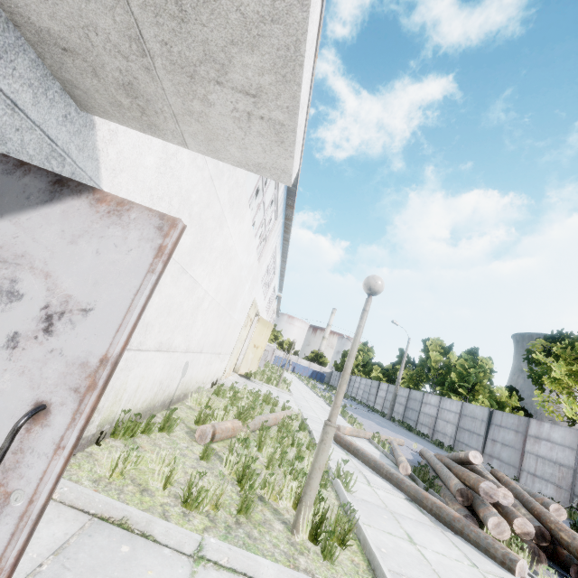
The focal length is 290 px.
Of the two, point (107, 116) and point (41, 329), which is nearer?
point (41, 329)

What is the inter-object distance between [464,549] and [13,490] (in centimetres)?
659

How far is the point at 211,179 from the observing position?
431cm

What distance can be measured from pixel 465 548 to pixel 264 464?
3663 millimetres

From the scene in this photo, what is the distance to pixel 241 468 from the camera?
14.4 feet

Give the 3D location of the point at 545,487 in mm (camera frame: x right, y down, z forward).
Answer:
(12718, 9812, 14305)

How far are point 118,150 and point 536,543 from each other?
9957 mm

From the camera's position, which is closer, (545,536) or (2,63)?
(2,63)

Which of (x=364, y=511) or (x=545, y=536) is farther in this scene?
(x=545, y=536)

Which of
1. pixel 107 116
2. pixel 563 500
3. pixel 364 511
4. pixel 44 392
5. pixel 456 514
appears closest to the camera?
pixel 44 392

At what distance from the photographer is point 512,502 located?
20.9ft

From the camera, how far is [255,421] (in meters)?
6.94

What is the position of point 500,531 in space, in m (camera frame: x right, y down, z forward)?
(3.68, 4.21, 5.02)

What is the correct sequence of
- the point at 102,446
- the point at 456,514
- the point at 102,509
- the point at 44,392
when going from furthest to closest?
the point at 456,514
the point at 102,446
the point at 102,509
the point at 44,392

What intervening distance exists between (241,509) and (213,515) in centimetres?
36

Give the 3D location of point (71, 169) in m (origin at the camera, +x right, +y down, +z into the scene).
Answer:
(-1.52, -0.84, 2.02)

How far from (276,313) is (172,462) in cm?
4061

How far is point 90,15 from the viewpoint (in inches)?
48.3

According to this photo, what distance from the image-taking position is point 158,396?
5.53 m

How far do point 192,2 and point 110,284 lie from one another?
109 cm

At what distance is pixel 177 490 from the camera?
345cm

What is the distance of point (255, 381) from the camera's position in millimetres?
18125

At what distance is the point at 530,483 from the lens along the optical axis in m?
15.1
